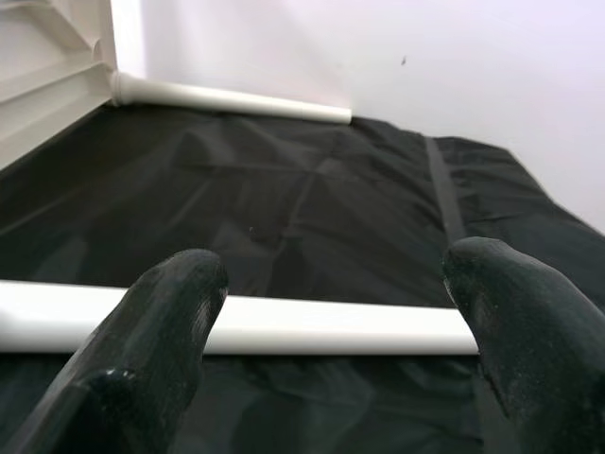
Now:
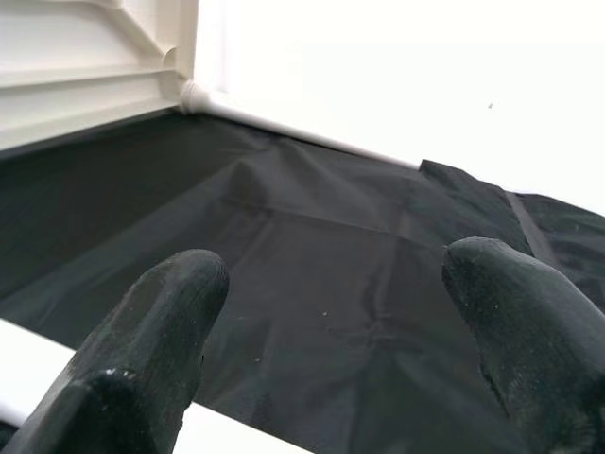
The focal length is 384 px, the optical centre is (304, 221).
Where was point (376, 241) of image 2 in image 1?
[299, 180]
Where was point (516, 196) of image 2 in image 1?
[433, 139]
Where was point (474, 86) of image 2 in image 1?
[388, 47]
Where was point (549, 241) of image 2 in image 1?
[450, 171]
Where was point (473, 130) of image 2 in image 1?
[392, 87]
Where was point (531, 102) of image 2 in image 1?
[437, 57]
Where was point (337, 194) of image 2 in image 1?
[272, 150]
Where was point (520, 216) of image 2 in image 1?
[431, 154]
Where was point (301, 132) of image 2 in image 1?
[243, 104]
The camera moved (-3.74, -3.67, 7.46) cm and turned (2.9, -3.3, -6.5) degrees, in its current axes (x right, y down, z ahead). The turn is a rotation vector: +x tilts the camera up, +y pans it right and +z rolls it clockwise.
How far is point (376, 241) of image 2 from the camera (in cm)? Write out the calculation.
Same point in image 1: (299, 180)
Lens distortion: small
With the camera's turn undone = (299, 180) rotated by (-2.9, 3.3, 6.5) degrees = (325, 200)
Shift in x = 325 - 376 = -51 px
Pixels from centre = 325 - 304 = 21 px
Depth = (focal length · move right - pixels from centre · move ahead) / shift = (384 · (-3.74) - 21 · 7.46) / (-51) = (-1436.16 - 156.66) / (-51) = -1592.82 / (-51) = 31.2 cm
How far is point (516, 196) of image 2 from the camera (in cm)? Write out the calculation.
Same point in image 1: (433, 139)
Lens distortion: small
With the camera's turn undone = (433, 139) rotated by (-2.9, 3.3, 6.5) degrees = (464, 174)
Shift in x = 464 - 516 = -52 px
Pixels from centre = 464 - 304 = 160 px
Depth = (focal length · move right - pixels from centre · move ahead) / shift = (384 · (-3.74) - 160 · 7.46) / (-52) = (-1436.16 - 1193.6) / (-52) = -2629.76 / (-52) = 50.6 cm
